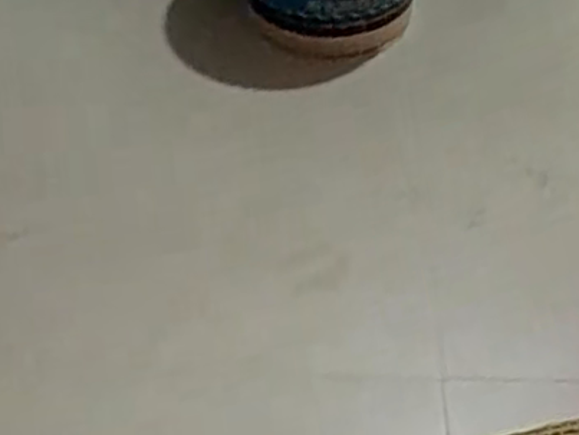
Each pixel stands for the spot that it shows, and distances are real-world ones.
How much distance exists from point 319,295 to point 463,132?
283 mm

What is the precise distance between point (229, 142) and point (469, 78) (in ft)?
1.053

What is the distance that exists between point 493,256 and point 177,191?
37.4 centimetres

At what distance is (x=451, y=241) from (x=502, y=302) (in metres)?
0.087

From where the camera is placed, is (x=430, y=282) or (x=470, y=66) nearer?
(x=430, y=282)

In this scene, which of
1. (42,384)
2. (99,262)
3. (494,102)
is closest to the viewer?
(42,384)

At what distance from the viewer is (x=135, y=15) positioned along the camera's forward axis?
1222 millimetres

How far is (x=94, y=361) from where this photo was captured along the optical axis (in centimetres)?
85.9

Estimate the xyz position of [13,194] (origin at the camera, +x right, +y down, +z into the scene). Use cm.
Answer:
(-33.9, -2.9, 102.5)

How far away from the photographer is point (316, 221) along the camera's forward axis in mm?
949

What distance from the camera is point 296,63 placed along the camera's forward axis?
1.131m

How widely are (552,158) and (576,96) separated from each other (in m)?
0.114

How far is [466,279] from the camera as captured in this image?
0.894m

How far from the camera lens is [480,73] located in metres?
1.082

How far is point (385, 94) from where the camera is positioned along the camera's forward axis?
105.4 cm

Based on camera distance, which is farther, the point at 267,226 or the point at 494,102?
the point at 494,102

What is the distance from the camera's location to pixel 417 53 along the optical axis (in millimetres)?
1094

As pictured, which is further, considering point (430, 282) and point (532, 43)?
point (532, 43)

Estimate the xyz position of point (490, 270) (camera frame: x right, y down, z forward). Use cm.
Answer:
(21.3, 5.5, 89.7)

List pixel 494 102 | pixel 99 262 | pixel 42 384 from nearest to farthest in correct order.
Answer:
pixel 42 384 < pixel 99 262 < pixel 494 102

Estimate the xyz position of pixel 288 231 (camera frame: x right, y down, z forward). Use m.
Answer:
(-0.002, 0.015, 0.944)

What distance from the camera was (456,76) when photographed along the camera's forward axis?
1073 mm

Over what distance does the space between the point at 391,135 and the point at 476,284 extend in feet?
0.715
